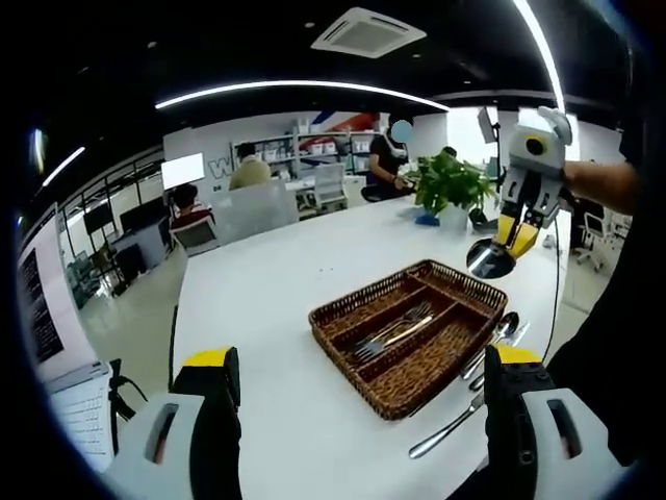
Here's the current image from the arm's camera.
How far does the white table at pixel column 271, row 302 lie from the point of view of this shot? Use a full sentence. The image puts the white table at pixel column 271, row 302 at a depth of 0.53 metres.
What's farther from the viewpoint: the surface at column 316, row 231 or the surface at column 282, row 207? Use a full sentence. Given the surface at column 316, row 231 and the surface at column 282, row 207, the farther one from the lens is the surface at column 282, row 207.
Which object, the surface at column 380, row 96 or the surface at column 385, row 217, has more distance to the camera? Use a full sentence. Out of the surface at column 380, row 96 and the surface at column 385, row 217, the one further from the camera is the surface at column 380, row 96.
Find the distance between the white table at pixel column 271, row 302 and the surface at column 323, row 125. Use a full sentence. Measured point to point, the white table at pixel column 271, row 302 and the surface at column 323, row 125 are 5.00 metres apart.
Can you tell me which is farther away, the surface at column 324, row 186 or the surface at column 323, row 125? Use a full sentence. Between the surface at column 324, row 186 and the surface at column 323, row 125, the greater distance from the camera belongs to the surface at column 323, row 125.
